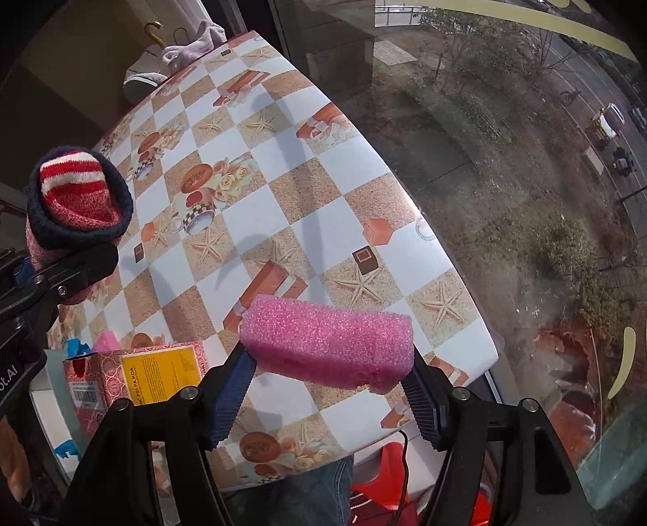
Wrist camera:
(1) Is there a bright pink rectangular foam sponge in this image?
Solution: Yes.
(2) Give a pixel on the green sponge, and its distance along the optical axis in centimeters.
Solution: I don't see a green sponge.
